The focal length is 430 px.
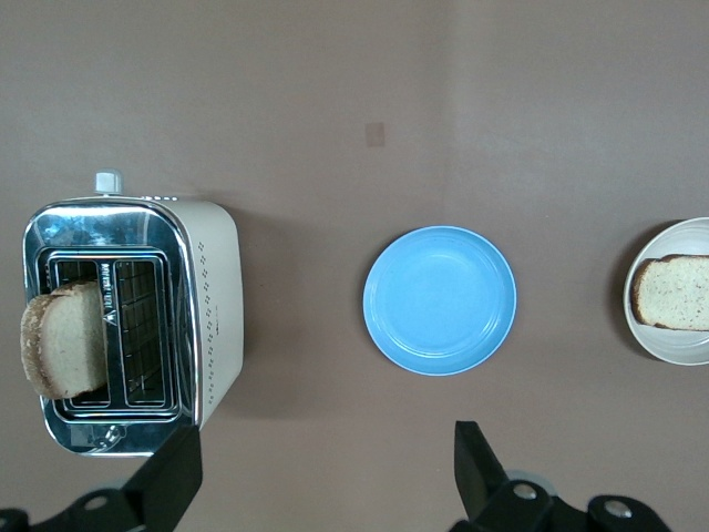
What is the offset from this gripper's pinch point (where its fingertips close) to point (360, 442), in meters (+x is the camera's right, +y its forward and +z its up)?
(0.014, 0.442, -0.181)

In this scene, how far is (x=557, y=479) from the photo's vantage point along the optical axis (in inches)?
24.36

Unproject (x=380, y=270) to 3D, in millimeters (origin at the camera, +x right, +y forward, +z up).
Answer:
(29, 553, 0)

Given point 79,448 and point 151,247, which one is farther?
point 79,448

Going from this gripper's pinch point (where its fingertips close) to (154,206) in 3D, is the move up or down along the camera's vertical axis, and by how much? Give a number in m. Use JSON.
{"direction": "up", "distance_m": 0.119}

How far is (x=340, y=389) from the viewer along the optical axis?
1.948 ft

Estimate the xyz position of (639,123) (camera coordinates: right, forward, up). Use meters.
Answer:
(0.360, 0.544, 0.188)

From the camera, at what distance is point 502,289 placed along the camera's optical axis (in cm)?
55.8

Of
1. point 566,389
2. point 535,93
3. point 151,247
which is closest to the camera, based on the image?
point 151,247

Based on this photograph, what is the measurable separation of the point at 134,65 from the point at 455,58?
1.305 feet

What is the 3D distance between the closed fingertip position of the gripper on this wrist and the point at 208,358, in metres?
0.295

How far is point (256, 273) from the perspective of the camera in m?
0.568

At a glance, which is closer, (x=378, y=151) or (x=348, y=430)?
(x=378, y=151)

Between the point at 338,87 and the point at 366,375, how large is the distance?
378 mm

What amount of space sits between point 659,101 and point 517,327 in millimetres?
338

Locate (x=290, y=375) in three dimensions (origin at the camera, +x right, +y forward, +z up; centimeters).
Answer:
(-9.2, 59.0, -14.3)

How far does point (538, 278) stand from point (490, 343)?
4.28 inches

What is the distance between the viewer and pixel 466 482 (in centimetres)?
13.2

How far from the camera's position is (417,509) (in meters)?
0.624

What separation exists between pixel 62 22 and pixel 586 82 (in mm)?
649

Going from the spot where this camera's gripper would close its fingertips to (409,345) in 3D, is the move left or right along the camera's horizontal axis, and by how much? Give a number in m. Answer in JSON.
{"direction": "right", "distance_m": 0.079}

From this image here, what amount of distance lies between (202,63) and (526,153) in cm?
42.3

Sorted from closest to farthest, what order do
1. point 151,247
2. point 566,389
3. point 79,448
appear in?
point 151,247 < point 79,448 < point 566,389

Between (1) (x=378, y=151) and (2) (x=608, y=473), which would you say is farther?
(2) (x=608, y=473)

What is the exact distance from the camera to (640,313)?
0.565 metres

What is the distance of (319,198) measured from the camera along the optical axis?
0.554 m

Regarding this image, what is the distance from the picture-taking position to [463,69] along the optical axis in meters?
0.531
